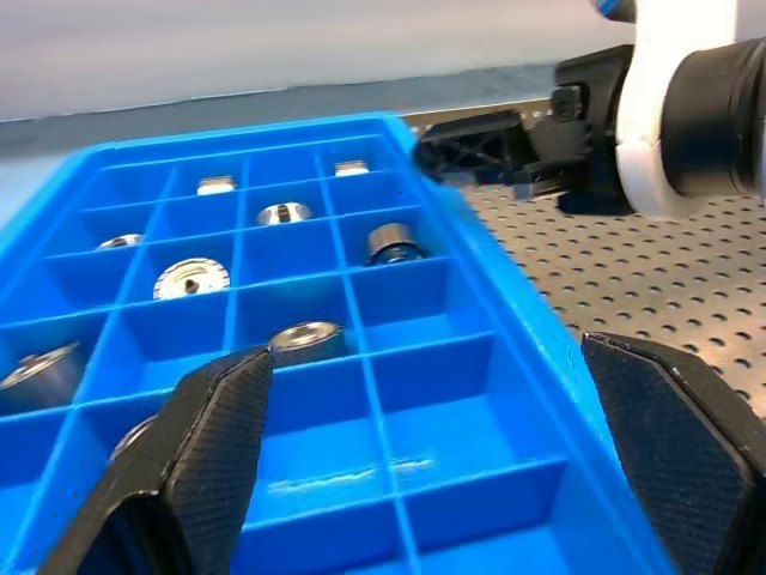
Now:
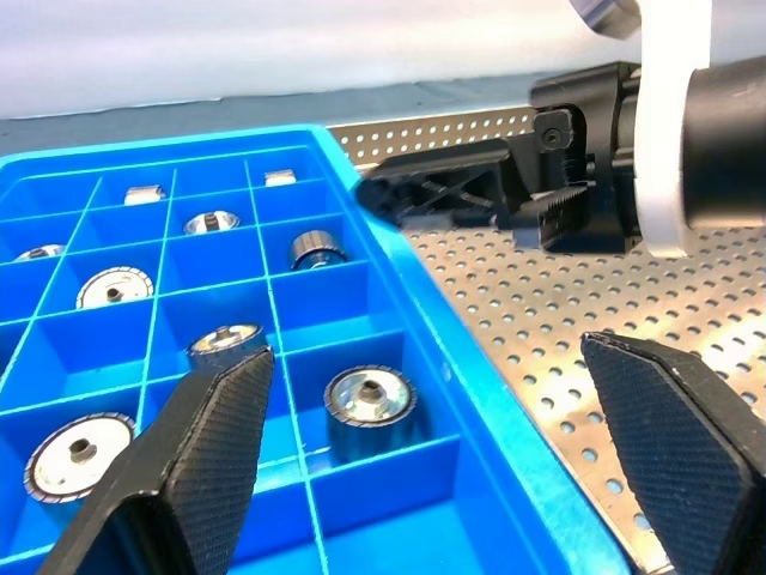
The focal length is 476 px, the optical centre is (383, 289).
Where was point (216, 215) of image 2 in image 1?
[287, 206]
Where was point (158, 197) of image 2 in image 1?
[231, 187]
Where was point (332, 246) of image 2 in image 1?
[410, 240]
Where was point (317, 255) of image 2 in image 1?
[395, 250]
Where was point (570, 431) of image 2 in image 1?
hidden
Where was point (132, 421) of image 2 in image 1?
hidden
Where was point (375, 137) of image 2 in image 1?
hidden
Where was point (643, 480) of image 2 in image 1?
on the gripper
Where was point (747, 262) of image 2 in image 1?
out of view
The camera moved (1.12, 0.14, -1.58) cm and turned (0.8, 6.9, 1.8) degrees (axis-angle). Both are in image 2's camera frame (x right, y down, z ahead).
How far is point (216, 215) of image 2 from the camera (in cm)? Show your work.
Same point in image 1: (287, 206)
Lens distortion: small
Corrected for the turn = (287, 206) rotated by (-0.8, -6.9, -1.8) degrees = (223, 214)
Parallax in x = 223 - 216 = 7 px, too small to triangulate
Depth by eye ≈ 29.9 cm
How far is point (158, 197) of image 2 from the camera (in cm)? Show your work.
Same point in image 1: (231, 187)
Lens distortion: small
Corrected for the turn = (231, 187) rotated by (-0.8, -6.9, -1.8) degrees = (162, 195)
Parallax in x = 162 - 158 = 4 px, too small to triangulate
Depth by eye ≈ 32.8 cm
